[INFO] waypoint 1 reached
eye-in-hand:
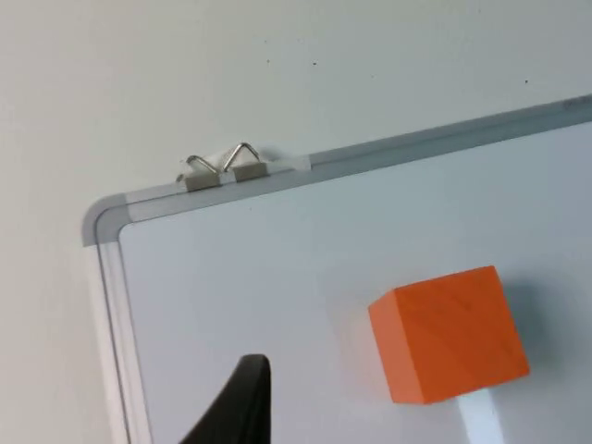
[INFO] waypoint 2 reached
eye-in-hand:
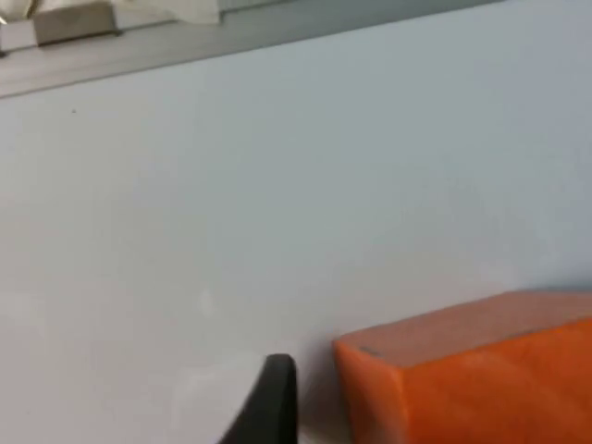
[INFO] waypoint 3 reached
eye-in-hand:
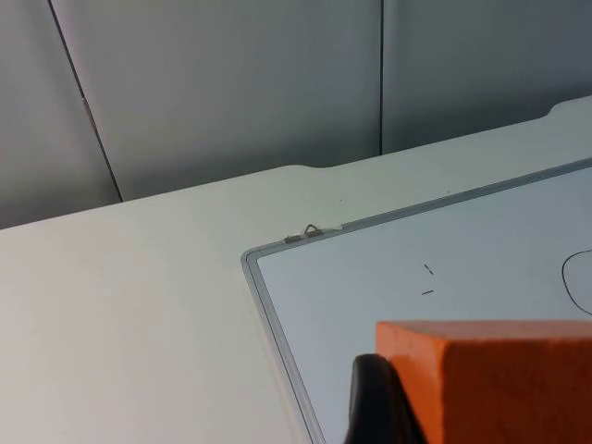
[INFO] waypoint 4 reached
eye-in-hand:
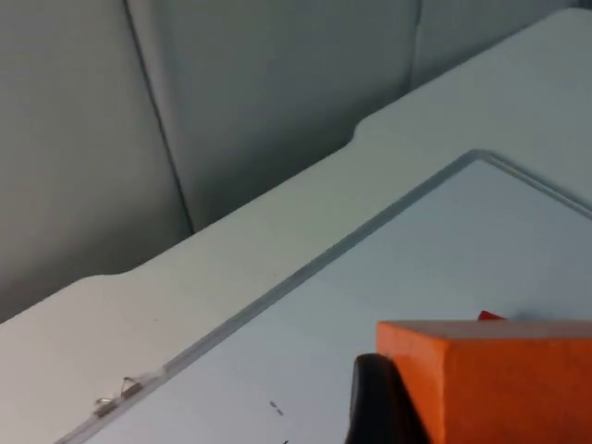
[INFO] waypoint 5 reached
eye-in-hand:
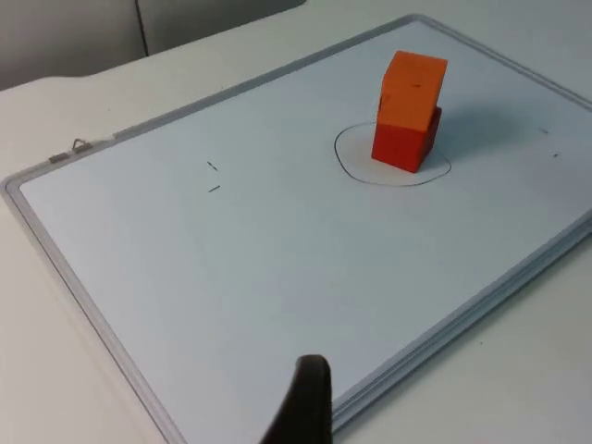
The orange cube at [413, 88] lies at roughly 20 inches from the camera.
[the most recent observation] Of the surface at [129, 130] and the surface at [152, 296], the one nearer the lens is the surface at [152, 296].
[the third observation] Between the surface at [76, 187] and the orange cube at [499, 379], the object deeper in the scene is the surface at [76, 187].
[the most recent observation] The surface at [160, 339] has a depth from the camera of 18 inches.
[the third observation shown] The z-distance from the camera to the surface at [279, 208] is 29 inches.
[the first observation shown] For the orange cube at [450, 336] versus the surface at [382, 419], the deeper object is the surface at [382, 419].
